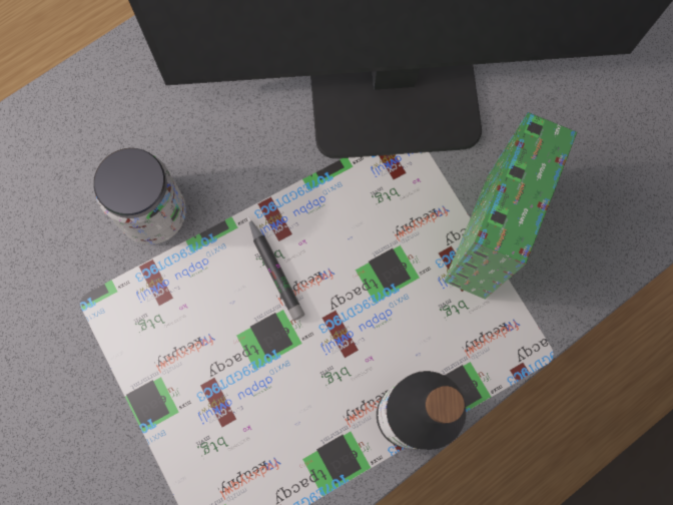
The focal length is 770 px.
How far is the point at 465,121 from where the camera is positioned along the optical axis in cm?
101.7

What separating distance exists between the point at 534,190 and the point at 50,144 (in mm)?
623

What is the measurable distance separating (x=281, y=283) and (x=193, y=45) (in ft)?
0.983

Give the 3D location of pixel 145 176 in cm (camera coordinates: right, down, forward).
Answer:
(-21.6, -8.6, 87.1)

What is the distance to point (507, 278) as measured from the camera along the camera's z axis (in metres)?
0.846

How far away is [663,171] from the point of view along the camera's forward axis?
1.016m

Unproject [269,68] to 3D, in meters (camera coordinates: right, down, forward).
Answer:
(-0.080, -0.220, 0.922)

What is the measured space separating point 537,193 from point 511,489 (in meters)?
0.979

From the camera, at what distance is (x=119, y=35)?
3.440ft

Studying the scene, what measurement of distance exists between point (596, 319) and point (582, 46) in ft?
1.103

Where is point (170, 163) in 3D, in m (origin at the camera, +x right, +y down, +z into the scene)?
(-0.217, -0.116, 1.006)

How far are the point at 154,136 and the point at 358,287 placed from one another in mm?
334

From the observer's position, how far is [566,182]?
101.0 cm

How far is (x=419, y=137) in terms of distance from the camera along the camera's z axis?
39.78 inches

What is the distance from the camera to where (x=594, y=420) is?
1.625m

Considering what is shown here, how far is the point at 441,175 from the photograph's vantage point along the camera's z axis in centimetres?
100.9

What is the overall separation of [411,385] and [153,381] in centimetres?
35.8

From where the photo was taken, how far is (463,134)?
1013 millimetres
